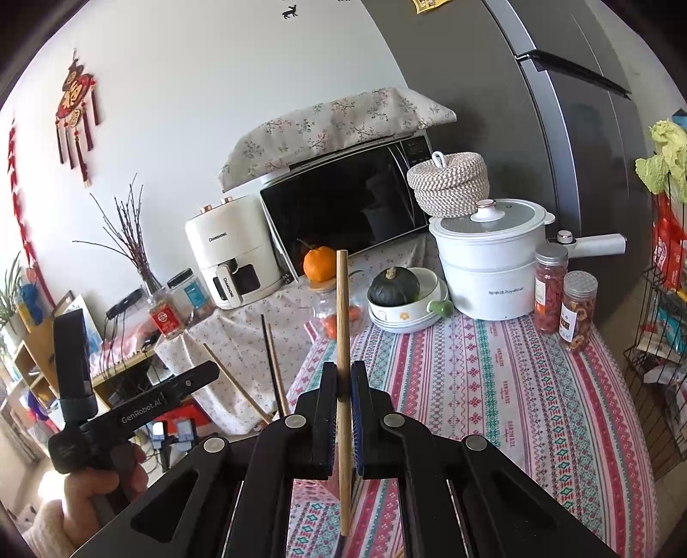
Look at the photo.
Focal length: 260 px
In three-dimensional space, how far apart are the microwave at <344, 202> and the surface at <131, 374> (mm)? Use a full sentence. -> The straight-line distance between the microwave at <344, 202> and the surface at <131, 374> is 997 mm.
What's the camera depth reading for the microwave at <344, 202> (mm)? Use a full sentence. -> Seen from the camera, the microwave at <344, 202> lies at a depth of 606 mm.
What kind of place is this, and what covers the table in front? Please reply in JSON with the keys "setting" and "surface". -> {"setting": "a home kitchen or dining area", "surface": "a table covered with a colourful patterned, striped cloth"}
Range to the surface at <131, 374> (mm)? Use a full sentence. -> Seen from the camera, the surface at <131, 374> lies at a depth of 757 mm.
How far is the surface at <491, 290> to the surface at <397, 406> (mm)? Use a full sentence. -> The direct distance between the surface at <491, 290> and the surface at <397, 406> works out to 243 mm.
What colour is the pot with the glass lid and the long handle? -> White
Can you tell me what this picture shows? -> A black gripper is held over a patterned tablecloth with a wooden stick upright in the middle of the view, with kitchen appliances, jars, squashes and a tall dark fridge beyond it.
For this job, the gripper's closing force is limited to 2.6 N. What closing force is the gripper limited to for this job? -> The gripper's closing force is limited to 2.6 N.
